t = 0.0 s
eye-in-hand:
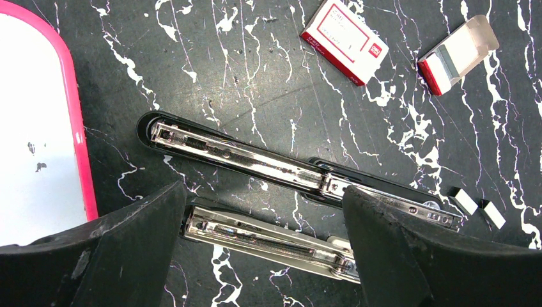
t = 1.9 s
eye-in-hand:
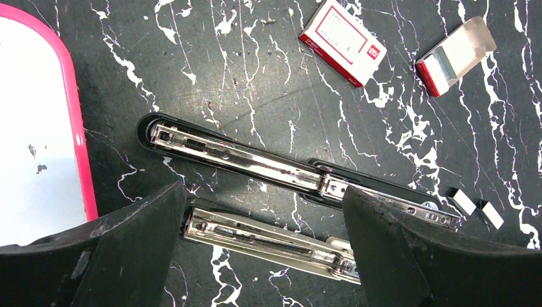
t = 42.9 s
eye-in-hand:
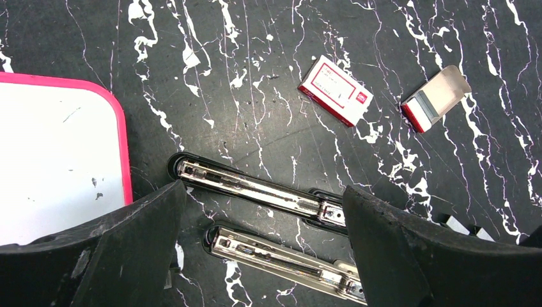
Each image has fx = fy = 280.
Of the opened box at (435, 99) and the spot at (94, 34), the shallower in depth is the spot at (94, 34).
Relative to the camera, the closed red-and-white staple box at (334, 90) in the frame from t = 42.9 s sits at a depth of 27 centimetres.
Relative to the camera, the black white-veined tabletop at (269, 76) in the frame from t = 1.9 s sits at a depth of 22 centimetres.
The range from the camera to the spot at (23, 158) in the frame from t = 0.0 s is 13 centimetres.
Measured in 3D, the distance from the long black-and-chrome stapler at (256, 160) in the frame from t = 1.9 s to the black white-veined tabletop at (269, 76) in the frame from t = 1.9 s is 7 centimetres.
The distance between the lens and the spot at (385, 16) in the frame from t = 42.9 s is 30 centimetres.
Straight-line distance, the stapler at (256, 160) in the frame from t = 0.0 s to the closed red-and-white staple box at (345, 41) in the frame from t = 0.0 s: 12 centimetres.
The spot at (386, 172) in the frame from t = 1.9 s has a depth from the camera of 26 centimetres.
